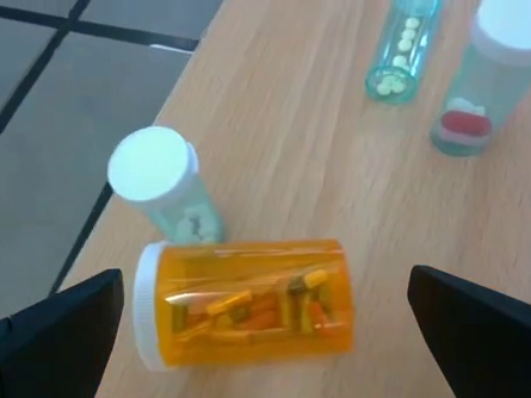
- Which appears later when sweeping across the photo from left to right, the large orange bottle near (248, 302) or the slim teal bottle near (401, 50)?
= the slim teal bottle
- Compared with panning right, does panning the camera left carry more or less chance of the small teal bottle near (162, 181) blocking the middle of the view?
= more
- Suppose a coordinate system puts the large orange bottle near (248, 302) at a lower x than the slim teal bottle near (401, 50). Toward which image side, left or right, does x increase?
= right
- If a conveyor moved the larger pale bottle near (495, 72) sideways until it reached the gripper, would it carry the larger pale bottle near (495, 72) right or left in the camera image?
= left
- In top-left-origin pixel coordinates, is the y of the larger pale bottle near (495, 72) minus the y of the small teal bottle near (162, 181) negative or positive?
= negative
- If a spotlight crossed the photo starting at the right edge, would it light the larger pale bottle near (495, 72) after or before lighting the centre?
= before
